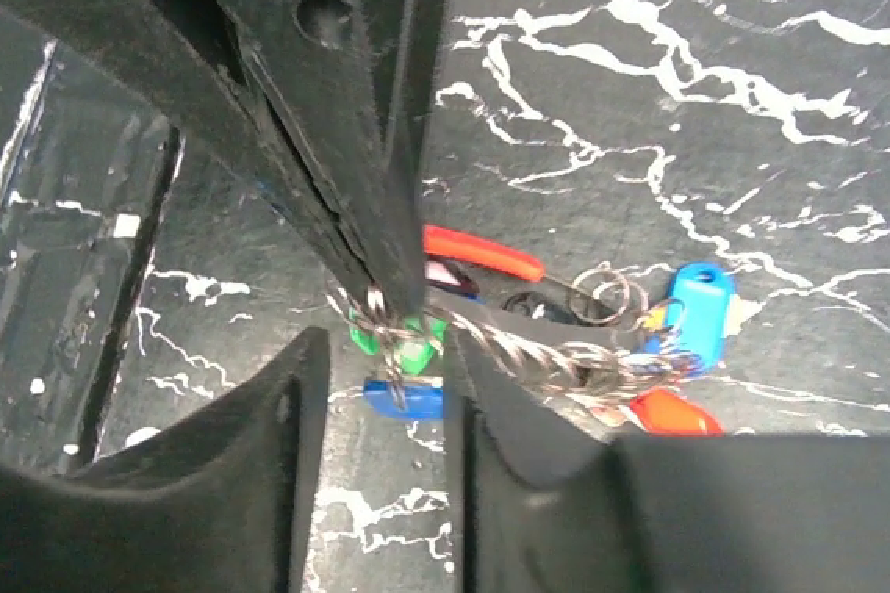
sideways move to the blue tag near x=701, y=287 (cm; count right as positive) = 11.9
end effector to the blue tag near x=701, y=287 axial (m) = 0.077
